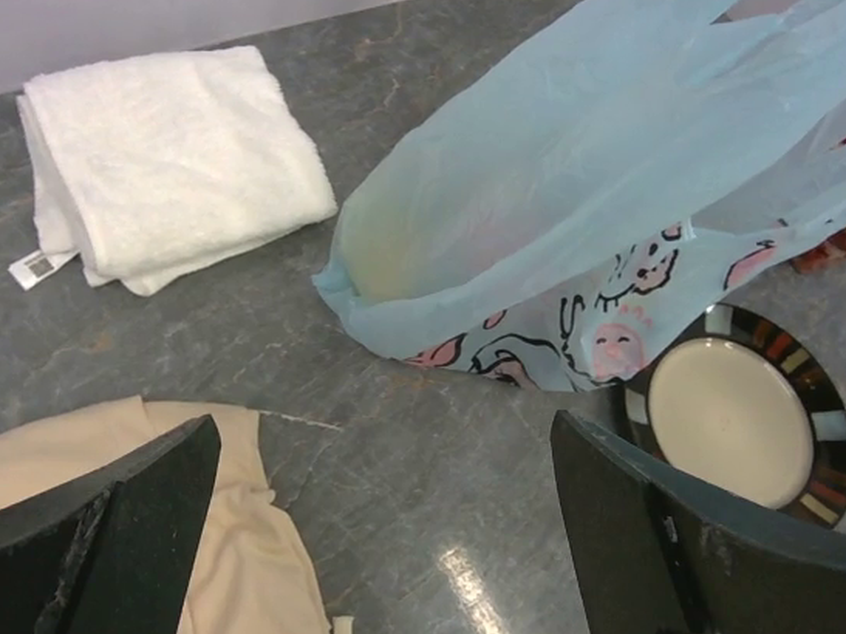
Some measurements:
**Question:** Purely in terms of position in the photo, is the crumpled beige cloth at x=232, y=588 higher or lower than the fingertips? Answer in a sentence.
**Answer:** The crumpled beige cloth at x=232, y=588 is lower in the photo.

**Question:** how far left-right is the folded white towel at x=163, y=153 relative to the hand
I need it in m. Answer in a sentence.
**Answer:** Relative to the jaws, the side-to-side position of the folded white towel at x=163, y=153 is 0.182 m to the left.

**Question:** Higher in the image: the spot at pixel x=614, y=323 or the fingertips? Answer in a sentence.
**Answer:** The spot at pixel x=614, y=323 is higher in the image.

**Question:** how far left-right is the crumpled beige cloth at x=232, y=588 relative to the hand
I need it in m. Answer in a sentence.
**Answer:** Relative to the jaws, the side-to-side position of the crumpled beige cloth at x=232, y=588 is 0.101 m to the left.

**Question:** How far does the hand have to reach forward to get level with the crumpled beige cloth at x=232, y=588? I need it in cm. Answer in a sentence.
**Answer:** Depth-wise, along the approach, the crumpled beige cloth at x=232, y=588 lies in front of the fingers by 5.1 cm.

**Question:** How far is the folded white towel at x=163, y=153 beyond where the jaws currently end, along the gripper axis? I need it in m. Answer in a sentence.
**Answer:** Depth-wise, along the approach, the folded white towel at x=163, y=153 lies in front of the fingers by 0.355 m.

